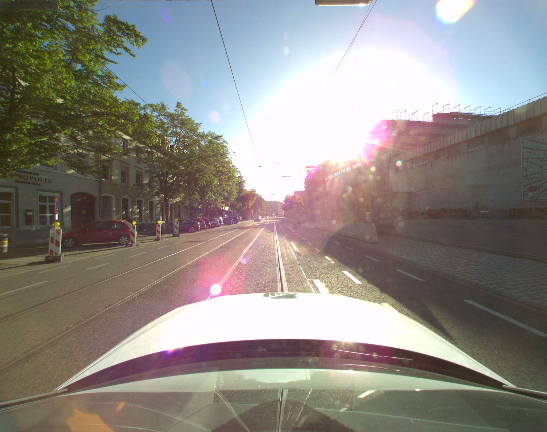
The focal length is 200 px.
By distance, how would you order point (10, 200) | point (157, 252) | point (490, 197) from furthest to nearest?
point (490, 197), point (10, 200), point (157, 252)

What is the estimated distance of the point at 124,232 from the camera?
490 inches

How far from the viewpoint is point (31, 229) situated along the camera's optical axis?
12.5m

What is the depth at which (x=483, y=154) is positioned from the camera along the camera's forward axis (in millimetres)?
24689

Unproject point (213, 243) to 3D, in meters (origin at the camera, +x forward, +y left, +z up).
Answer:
(11.71, 3.63, -1.60)

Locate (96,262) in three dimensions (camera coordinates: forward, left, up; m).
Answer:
(7.65, 6.77, -1.75)

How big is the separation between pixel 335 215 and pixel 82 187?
19.9 meters

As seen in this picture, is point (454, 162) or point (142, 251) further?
point (454, 162)

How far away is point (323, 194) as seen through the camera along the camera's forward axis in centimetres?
7135

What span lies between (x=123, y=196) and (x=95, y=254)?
1308cm

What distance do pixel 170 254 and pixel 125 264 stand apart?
180cm

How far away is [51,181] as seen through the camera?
1368 cm

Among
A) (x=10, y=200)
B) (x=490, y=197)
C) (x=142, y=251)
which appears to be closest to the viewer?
(x=142, y=251)

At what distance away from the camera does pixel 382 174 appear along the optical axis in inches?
1654

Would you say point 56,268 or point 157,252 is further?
point 157,252

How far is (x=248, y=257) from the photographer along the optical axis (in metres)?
7.51

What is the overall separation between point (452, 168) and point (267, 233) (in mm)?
28835

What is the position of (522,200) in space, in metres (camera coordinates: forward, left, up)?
(21.50, -25.73, 1.43)

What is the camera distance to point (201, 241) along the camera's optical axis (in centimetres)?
1258

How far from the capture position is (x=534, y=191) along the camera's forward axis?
59.2ft

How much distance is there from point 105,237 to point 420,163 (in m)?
41.3

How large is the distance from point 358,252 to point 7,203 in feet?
61.7

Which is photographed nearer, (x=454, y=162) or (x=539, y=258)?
(x=539, y=258)
